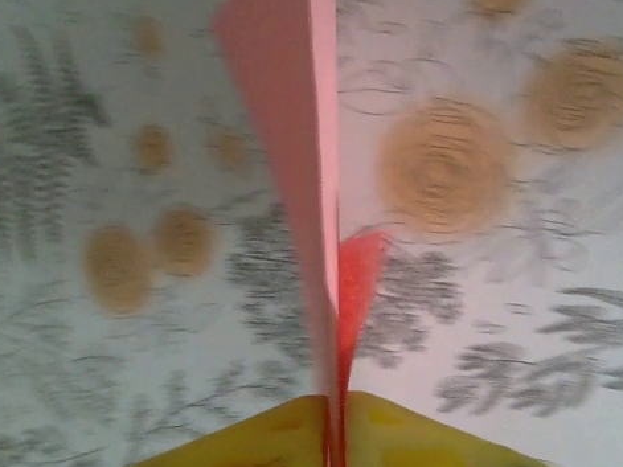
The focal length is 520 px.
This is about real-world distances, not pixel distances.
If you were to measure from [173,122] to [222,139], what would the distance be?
0.024 metres

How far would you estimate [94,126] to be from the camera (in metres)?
0.221

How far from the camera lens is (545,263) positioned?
0.480 feet

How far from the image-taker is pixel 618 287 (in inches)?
5.45

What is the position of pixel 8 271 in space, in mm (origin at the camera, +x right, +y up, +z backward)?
(-152, -19, -261)

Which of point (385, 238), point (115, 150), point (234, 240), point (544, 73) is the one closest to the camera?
point (544, 73)

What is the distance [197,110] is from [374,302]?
9.7 centimetres

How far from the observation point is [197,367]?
0.694 feet

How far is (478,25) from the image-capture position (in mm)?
146

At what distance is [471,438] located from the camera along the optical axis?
72mm

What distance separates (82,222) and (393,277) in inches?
5.71

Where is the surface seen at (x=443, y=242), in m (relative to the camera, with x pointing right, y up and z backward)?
(0.041, -0.003, -0.159)

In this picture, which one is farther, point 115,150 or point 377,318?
point 115,150

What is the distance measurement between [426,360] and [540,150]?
0.242 feet

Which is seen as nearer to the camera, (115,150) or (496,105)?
(496,105)

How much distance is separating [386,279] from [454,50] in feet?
0.242

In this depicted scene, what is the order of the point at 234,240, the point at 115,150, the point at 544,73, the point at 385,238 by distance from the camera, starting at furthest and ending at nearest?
the point at 115,150 > the point at 234,240 > the point at 385,238 > the point at 544,73

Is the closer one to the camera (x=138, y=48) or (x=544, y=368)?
(x=544, y=368)

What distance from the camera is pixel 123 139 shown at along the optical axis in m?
0.214

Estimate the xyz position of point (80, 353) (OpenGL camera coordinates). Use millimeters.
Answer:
(-109, -57, -244)

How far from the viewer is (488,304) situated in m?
0.155

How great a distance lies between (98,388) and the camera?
24.1 centimetres

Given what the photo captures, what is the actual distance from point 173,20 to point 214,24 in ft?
0.064
